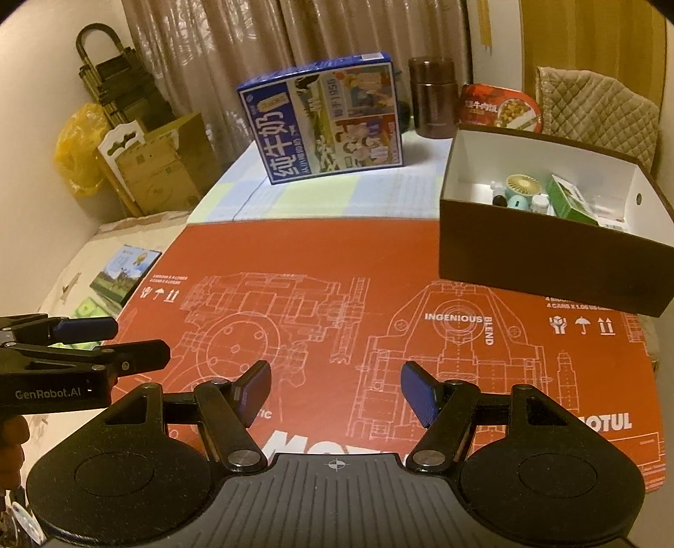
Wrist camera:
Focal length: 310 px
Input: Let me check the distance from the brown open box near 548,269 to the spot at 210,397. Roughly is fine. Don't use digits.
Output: Thirty-six centimetres
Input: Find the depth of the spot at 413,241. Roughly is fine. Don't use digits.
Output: Forty-four centimetres
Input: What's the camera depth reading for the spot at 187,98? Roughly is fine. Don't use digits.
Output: One hundred fifty-five centimetres
